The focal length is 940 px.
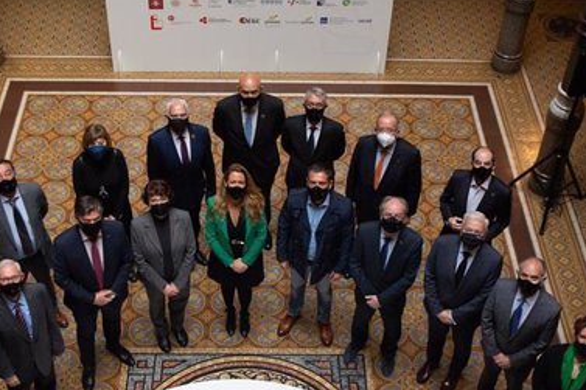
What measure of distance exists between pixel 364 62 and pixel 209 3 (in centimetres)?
180

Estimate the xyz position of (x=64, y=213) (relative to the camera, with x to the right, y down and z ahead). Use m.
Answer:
(-2.07, 0.17, 8.41)

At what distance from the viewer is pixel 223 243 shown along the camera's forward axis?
265 inches

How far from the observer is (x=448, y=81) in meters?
10.3

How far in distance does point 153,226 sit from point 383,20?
445cm

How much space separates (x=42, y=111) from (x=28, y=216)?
314 cm

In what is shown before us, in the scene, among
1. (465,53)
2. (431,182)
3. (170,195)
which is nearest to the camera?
(170,195)

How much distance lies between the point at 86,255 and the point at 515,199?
14.4ft

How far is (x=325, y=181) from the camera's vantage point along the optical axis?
6465mm

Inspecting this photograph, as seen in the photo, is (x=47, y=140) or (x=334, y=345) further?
(x=47, y=140)

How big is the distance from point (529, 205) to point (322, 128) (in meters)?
2.57

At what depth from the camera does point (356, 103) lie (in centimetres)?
993

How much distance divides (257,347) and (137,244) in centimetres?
140

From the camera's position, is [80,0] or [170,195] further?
[80,0]

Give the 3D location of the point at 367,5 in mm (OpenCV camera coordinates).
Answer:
(768, -1961, 9844)

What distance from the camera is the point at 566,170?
9.16m

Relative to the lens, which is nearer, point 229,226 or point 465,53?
point 229,226

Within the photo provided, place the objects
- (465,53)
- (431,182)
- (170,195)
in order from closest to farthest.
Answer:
(170,195), (431,182), (465,53)

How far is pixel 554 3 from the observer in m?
11.6

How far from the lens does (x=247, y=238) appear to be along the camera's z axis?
6700mm

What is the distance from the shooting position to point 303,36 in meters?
9.99

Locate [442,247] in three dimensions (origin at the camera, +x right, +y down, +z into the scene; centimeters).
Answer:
(100, 36, 636)

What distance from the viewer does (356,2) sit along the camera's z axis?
9816 millimetres
